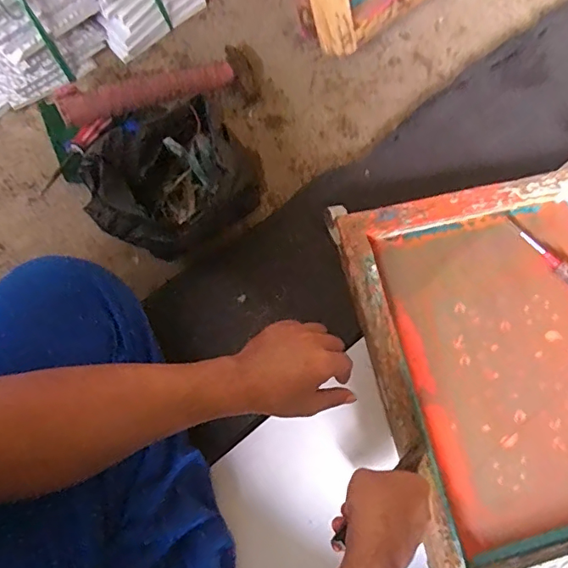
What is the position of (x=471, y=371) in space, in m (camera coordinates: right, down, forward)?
(0.234, 0.109, 0.620)

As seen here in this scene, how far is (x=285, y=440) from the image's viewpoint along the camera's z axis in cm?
59.5

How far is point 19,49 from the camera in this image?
606 millimetres

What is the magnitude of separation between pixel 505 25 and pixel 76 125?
2.084ft

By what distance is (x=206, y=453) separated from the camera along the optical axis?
1.902ft

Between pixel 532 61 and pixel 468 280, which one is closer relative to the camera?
pixel 468 280

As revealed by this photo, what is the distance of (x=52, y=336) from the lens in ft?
1.70

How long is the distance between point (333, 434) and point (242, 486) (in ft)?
0.40

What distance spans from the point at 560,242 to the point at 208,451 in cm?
52.7

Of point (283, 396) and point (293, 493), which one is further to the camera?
point (293, 493)

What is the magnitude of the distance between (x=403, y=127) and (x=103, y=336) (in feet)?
1.58

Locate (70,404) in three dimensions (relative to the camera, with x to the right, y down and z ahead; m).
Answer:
(-0.169, 0.096, 0.394)

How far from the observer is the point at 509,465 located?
1.953 ft

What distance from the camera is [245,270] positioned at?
637mm

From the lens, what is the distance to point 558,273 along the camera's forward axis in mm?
636

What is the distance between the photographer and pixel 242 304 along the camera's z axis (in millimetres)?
632

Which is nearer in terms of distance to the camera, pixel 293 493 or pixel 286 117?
pixel 293 493

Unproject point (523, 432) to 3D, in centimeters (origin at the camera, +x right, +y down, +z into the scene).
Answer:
(29.1, 18.1, 60.5)

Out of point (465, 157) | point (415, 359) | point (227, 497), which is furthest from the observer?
point (465, 157)

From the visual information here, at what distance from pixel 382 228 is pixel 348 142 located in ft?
0.55

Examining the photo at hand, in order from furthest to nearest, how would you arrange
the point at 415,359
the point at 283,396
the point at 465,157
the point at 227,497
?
the point at 465,157 → the point at 415,359 → the point at 227,497 → the point at 283,396

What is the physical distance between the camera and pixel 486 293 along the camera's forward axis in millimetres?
645

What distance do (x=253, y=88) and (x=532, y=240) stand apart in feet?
1.44
